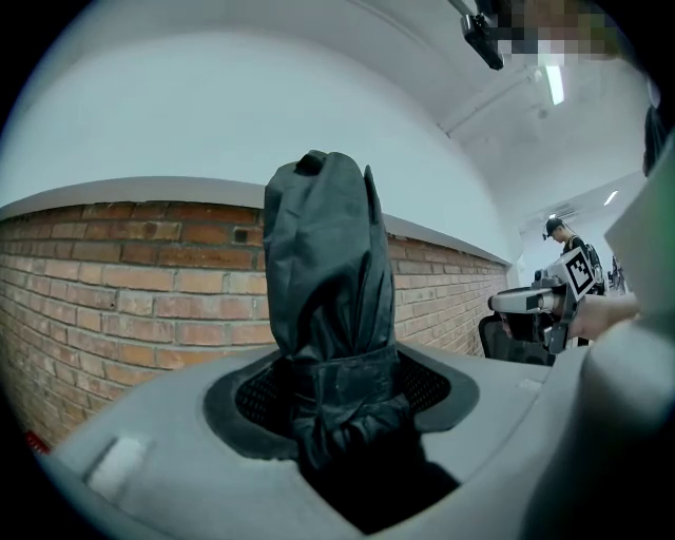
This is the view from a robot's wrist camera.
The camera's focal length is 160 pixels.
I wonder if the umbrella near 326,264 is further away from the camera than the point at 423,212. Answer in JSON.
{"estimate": false}
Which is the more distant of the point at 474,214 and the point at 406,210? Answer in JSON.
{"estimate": "point at 474,214"}
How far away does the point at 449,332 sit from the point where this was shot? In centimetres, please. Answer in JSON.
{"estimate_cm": 68.6}
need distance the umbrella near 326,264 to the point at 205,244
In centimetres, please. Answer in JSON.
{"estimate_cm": 39.5}
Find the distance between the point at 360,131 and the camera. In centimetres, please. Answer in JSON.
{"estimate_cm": 44.7}
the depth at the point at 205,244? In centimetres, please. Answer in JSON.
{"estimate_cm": 31.0}
